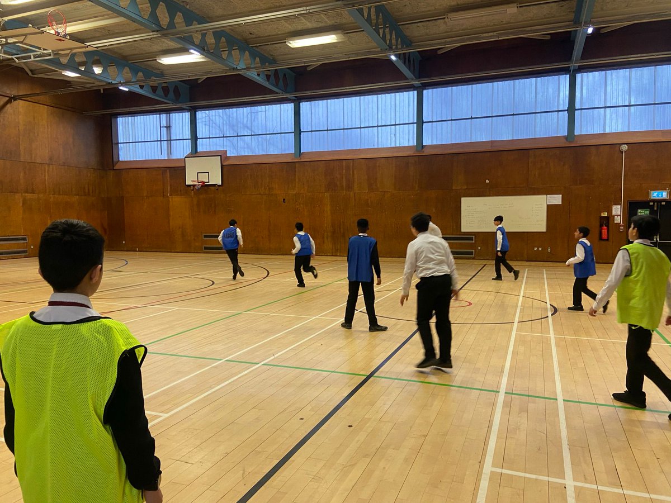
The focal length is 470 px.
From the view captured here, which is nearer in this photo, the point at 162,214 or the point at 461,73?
the point at 461,73

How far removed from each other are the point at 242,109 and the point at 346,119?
187 inches

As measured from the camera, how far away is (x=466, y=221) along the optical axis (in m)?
17.4

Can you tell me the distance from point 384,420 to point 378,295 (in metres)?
6.53

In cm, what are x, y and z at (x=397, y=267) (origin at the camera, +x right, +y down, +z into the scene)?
(211, 56, 1588)

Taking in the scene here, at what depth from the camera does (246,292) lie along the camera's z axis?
10.9 meters

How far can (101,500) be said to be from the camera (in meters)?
1.40

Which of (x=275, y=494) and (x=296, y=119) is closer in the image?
(x=275, y=494)

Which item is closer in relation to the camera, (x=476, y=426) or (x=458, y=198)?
(x=476, y=426)

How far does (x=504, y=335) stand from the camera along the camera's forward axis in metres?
6.78

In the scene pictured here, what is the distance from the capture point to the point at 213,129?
20.9 metres

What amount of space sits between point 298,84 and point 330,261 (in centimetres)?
745

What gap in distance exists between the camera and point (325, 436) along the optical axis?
3.61 metres

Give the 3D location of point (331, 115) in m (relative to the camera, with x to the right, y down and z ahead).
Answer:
(-0.15, -5.59, 19.20)

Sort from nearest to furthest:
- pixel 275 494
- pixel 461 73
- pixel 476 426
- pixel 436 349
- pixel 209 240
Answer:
1. pixel 275 494
2. pixel 476 426
3. pixel 436 349
4. pixel 461 73
5. pixel 209 240

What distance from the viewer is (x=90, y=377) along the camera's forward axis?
134cm

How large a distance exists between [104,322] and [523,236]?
56.0 feet

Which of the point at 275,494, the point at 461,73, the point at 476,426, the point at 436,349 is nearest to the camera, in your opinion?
the point at 275,494

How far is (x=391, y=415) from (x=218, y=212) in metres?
18.2

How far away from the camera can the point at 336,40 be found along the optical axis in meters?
14.0

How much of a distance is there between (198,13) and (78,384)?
14.0 metres

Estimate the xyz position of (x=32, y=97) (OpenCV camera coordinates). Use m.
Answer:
(-12.60, -6.40, 19.44)

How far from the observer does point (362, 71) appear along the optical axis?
18125mm
